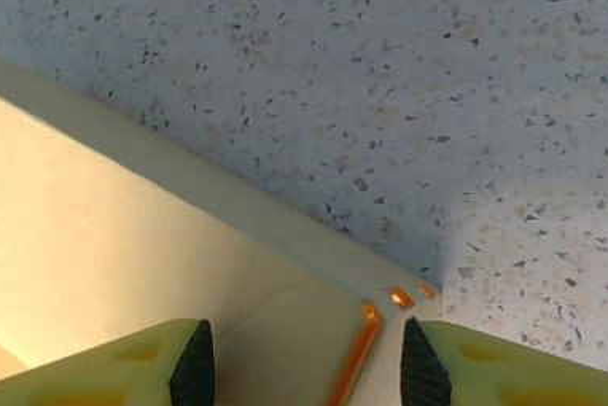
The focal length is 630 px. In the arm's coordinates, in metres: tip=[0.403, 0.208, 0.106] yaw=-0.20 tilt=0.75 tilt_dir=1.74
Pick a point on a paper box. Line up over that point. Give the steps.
Paper box: pixel (27, 195)
Spot straight below the gripper: (309, 352)
Offset right in the picture ≈ -0.051 m
Offset up in the picture ≈ 0.025 m
Picture right, in the arm's axes = (cos(yaw), sin(yaw)) = (cos(-0.20), sin(-0.20)) = (0.980, -0.199)
Picture up, in the arm's axes = (-sin(yaw), cos(yaw)) = (0.199, 0.980)
Move = offset right × picture right + offset up × picture up = -0.051 × (0.980, -0.199) + 0.025 × (0.199, 0.980) = (-0.045, 0.035) m
Target = tip + move = (0.403, 0.208) + (-0.045, 0.035) = (0.358, 0.243) m
Distance to move = √((-0.045)² + 0.035²) = 0.057 m
Lined up to begin with (within 0.02 m)? 0.057 ≥ 0.02, so no
